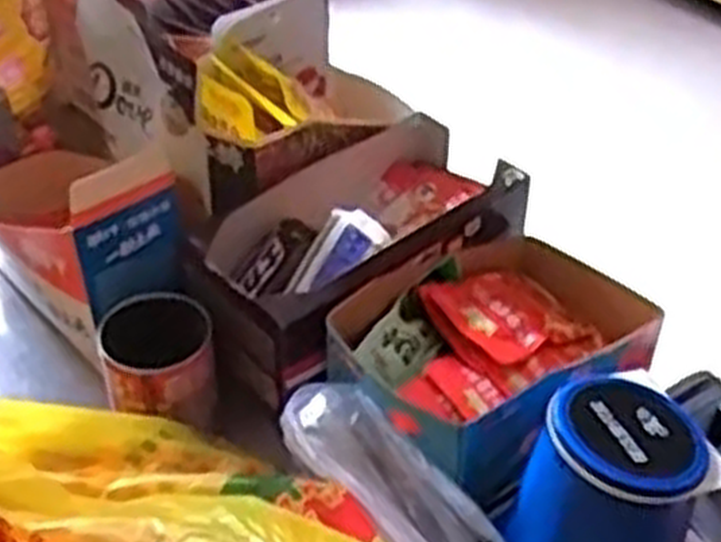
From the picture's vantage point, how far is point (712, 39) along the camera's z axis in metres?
2.39

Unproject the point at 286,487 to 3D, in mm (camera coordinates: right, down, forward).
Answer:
(-35, 102, 511)

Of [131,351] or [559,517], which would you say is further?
[131,351]

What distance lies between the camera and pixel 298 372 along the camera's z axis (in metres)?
0.61

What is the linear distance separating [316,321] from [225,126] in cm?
14.1

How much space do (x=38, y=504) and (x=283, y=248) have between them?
0.855 ft

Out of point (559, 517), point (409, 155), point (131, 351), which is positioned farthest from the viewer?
point (409, 155)

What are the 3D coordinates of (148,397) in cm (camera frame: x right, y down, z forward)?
(-11.5, 6.9, 58.8)

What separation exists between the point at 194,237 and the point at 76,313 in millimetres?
86

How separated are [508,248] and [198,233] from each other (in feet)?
0.65

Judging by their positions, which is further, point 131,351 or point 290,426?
point 131,351

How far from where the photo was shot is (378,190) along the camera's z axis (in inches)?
29.61

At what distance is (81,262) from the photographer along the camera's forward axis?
600mm

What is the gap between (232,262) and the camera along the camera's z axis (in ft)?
2.20

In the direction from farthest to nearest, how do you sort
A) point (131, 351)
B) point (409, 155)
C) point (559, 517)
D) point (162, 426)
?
point (409, 155)
point (131, 351)
point (162, 426)
point (559, 517)

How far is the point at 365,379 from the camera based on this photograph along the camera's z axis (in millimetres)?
585

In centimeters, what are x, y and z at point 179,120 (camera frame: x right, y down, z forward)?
(-10.1, -8.4, 60.6)

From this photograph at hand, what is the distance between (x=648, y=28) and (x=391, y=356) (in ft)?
6.64

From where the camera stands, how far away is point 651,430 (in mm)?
510

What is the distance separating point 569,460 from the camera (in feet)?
1.64

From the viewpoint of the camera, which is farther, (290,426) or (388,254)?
(388,254)

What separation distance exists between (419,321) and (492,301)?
0.05m

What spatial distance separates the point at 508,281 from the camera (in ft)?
2.29
